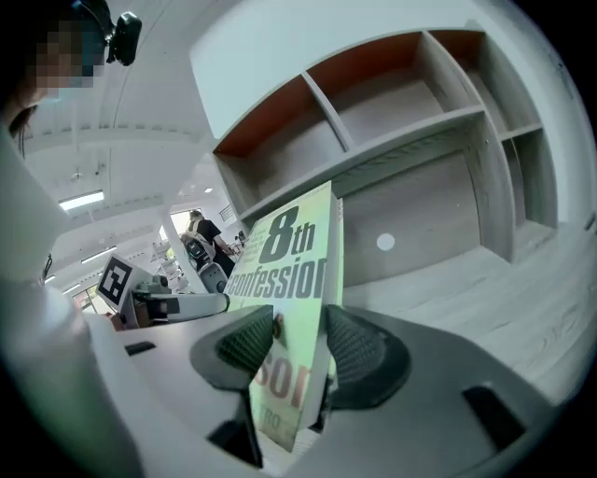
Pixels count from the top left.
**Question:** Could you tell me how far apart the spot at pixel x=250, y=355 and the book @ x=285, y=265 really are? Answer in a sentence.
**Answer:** The distance from the spot at pixel x=250, y=355 to the book @ x=285, y=265 is 7.9cm.

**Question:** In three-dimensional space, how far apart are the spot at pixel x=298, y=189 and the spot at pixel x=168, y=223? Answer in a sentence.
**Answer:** The Euclidean distance from the spot at pixel x=298, y=189 to the spot at pixel x=168, y=223 measures 424.9cm.

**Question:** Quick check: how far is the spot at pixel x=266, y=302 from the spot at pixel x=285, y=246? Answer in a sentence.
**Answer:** The spot at pixel x=266, y=302 and the spot at pixel x=285, y=246 sit about 5.8cm from each other.

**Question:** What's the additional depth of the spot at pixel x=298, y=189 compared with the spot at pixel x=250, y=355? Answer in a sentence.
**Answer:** Compared with the spot at pixel x=250, y=355, the spot at pixel x=298, y=189 is farther from the lens by 22.4cm.

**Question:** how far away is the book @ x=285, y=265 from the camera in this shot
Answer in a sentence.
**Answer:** The distance from the camera to the book @ x=285, y=265 is 13.1cm.

